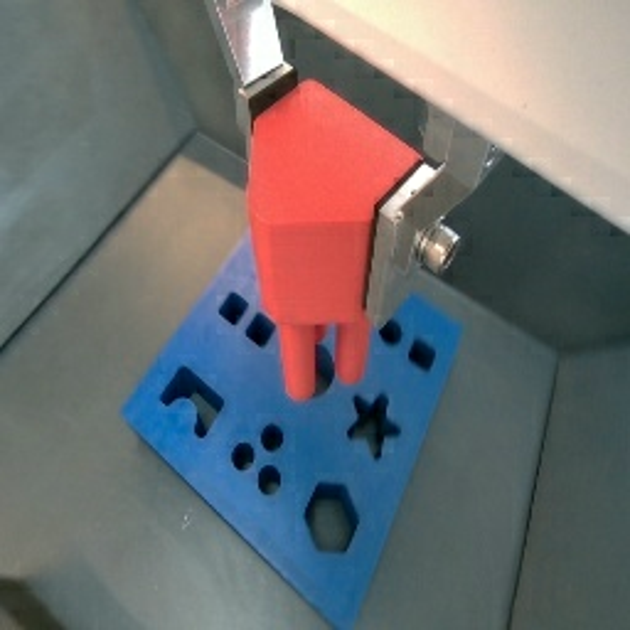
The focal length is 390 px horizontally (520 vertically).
Q: From this vantage point, how far off is the spot at pixel [220, 577]?
a: 19 inches b: 28 inches c: 42 inches d: 13 inches
A: d
Q: The spot at pixel [426, 193] vs the spot at pixel [148, 574], which is nearer the lens?
a: the spot at pixel [426, 193] b: the spot at pixel [148, 574]
A: a
Q: Looking at this photo, what's the depth of the spot at pixel [23, 478]?
a: 22 inches b: 55 inches c: 14 inches d: 35 inches
A: c
Q: Given 40 inches, is the spot at pixel [62, 392] nearer the camera than that?
a: No b: Yes
A: b
Q: How far is the spot at pixel [188, 340] from where the picture was taken?
a: 26 inches b: 14 inches
A: b
Q: What distance separates the spot at pixel [426, 193] from the spot at pixel [23, 478]?
a: 16 inches b: 25 inches
A: a
Q: Camera distance of the spot at pixel [547, 212]?
a: 14 inches b: 7 inches c: 20 inches d: 10 inches
A: a
